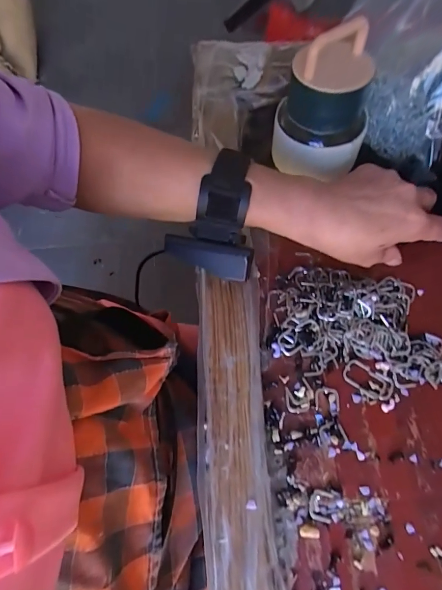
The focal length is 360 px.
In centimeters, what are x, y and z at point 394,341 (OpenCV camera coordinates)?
(14.2, 3.8, 29.1)

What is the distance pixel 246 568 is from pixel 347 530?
0.245 feet

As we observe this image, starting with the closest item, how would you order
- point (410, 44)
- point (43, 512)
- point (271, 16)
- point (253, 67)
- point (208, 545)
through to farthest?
point (43, 512)
point (208, 545)
point (410, 44)
point (253, 67)
point (271, 16)

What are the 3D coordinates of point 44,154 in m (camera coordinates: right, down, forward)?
(-0.107, -0.085, 0.216)

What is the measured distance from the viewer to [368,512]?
252 mm

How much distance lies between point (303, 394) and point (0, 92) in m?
0.276

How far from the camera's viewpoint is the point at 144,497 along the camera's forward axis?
9.89 inches

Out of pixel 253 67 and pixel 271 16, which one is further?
pixel 271 16

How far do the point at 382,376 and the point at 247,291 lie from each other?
0.128 m

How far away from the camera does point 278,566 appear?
0.768 feet

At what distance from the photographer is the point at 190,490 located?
320mm

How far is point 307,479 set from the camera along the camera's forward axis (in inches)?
10.27

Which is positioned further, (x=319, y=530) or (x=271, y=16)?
(x=271, y=16)

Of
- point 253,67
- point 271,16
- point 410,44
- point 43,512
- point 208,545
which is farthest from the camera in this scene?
point 271,16

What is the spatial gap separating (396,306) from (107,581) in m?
0.282

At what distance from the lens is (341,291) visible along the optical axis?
0.307 metres

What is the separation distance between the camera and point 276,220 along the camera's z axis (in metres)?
0.251

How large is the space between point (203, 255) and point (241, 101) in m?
0.220

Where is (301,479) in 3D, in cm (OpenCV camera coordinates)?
(5.9, 13.4, 26.1)

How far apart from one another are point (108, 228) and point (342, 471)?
3.368ft

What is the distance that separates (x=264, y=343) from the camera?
0.298m

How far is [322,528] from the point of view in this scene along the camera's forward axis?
0.814ft
